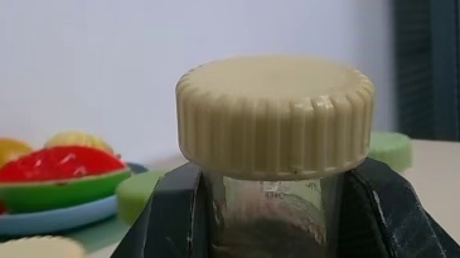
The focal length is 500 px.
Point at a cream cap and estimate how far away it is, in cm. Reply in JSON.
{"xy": [262, 117], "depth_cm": 7.0}
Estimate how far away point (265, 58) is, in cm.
9.1
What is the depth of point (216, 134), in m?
0.073
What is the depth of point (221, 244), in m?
0.084
